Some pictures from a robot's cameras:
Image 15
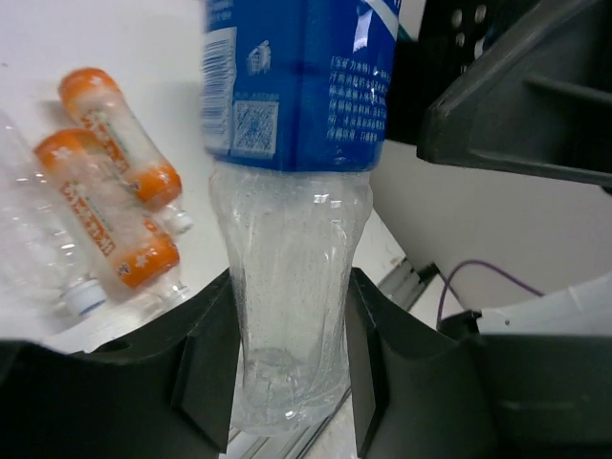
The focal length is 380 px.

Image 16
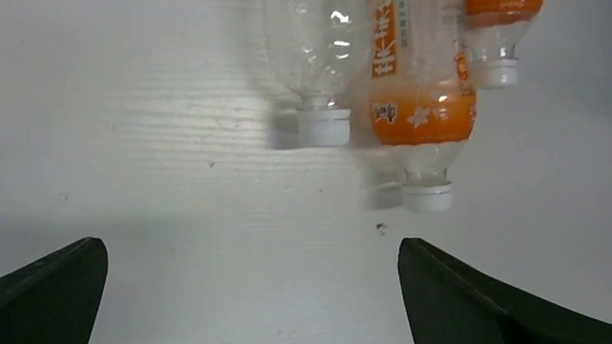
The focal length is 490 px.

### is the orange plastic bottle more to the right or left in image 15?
Left.

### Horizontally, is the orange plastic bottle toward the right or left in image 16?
Right.

